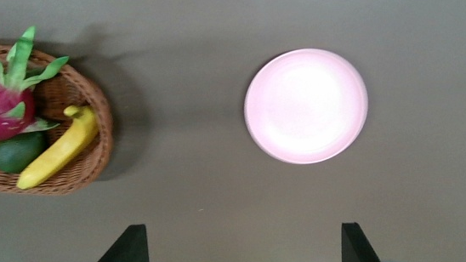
[request] Measured side to side, is the pink plate larger than 10 cm?
[reply] Yes.
[request] Looking at this photo, what's the depth of the pink plate (centimeters)? Number only.
[reply] 55.1
[request] Please compute the straight-line distance between the pink plate at (307, 101) and the yellow banana at (82, 131). [centimeters] Number only.
[reply] 36.6
